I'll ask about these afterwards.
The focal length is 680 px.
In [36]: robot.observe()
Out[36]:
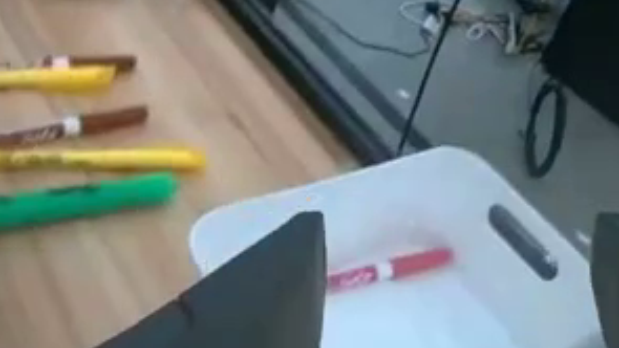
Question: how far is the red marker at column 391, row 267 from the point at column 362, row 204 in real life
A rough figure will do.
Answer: 56 mm

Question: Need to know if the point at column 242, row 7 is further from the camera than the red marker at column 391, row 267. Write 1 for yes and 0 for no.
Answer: 1

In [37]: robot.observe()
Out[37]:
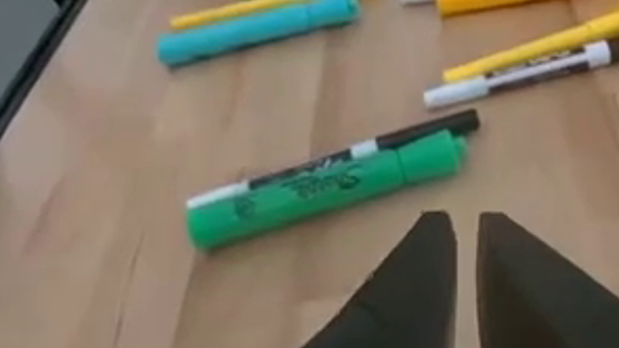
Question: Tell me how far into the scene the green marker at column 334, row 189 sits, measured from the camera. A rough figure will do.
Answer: 290 mm

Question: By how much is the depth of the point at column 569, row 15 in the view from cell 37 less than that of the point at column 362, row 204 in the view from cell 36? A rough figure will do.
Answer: 53 mm

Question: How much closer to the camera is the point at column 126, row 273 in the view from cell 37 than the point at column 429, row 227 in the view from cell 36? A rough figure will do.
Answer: 130 mm

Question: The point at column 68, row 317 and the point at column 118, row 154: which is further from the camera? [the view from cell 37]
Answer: the point at column 118, row 154

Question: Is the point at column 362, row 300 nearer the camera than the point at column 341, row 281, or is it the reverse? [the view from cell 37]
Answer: the point at column 362, row 300

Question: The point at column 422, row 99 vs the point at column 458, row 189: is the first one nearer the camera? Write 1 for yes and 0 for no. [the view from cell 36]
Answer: 0

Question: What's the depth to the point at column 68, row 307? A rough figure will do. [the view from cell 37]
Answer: 309 mm

